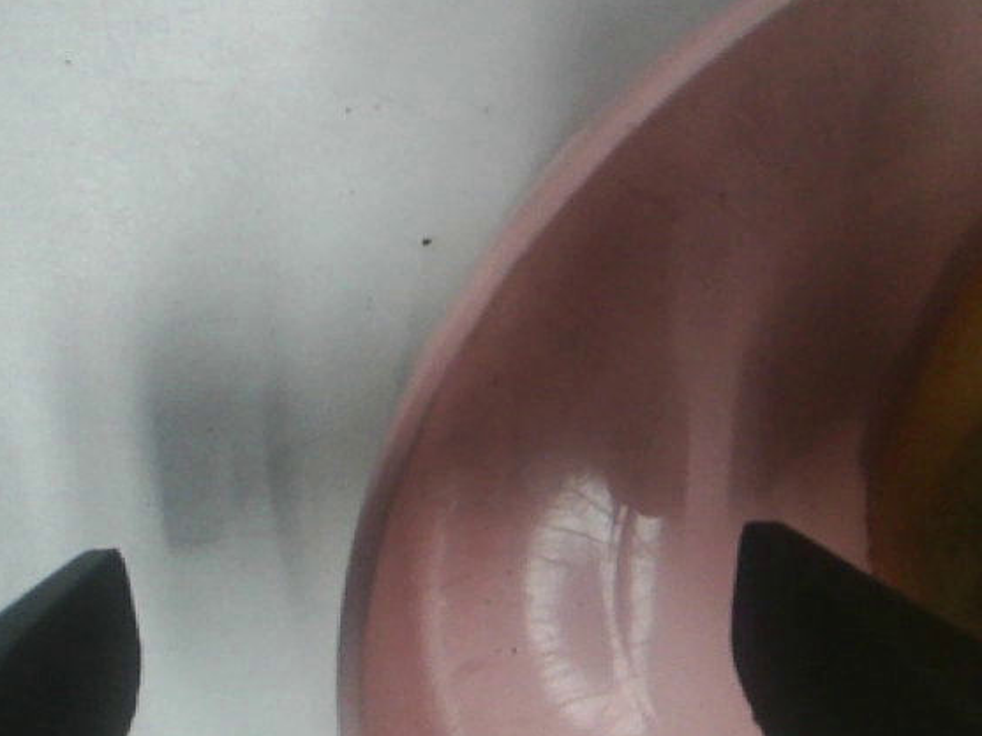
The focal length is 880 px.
* **the pink plate at (561, 563) separation from fingertips:** 1.1 inches.
* **the burger at (940, 436) separation from fingertips:** 3.0 inches.
